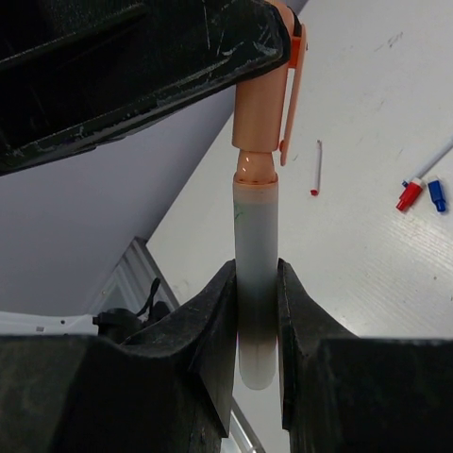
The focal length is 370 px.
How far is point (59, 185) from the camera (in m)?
0.657
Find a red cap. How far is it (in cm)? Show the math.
Location: (413, 189)
Edge pixels: (400, 209), (420, 179)
Size in pixels = √((420 − 400)² + (209 − 179)²) = 36 px
Real size ≈ 4.1 cm
Distance = focal length × real size / size in pixels = 370 × 4.1 / 36 = 42.1 cm
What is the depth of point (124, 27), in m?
0.098
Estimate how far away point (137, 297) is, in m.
0.713
